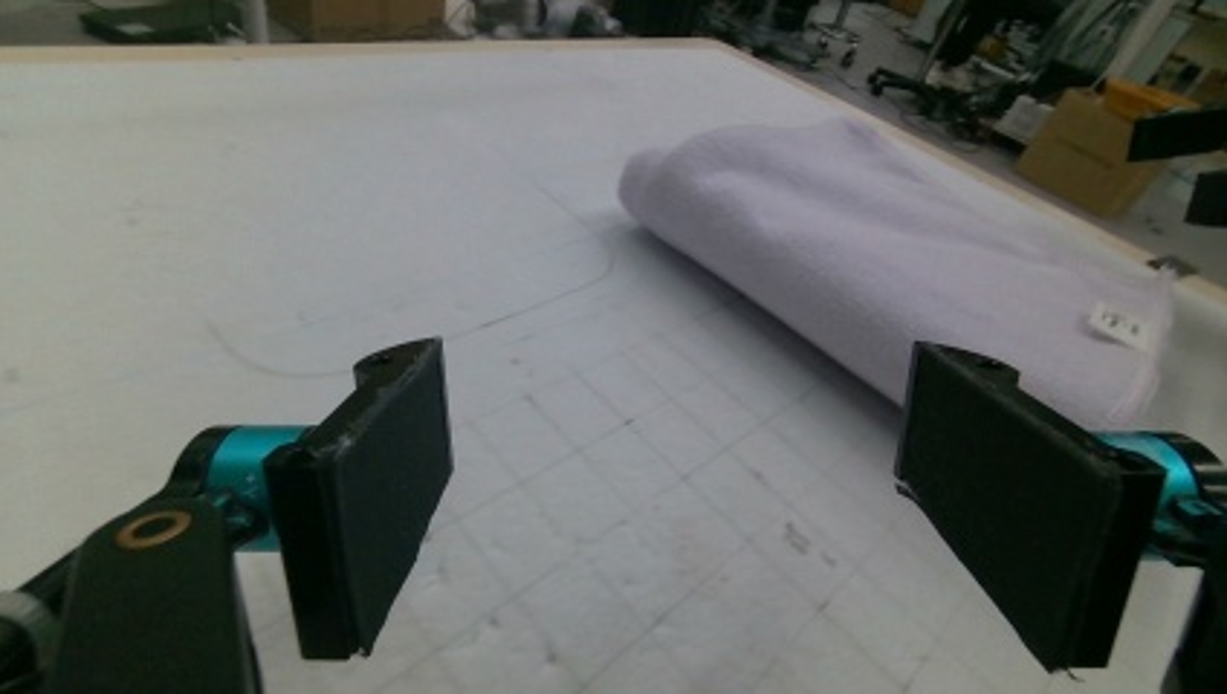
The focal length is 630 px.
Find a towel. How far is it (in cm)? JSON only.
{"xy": [803, 209], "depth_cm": 24.0}
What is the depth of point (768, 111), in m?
0.455
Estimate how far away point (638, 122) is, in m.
0.375
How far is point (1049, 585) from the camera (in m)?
0.068
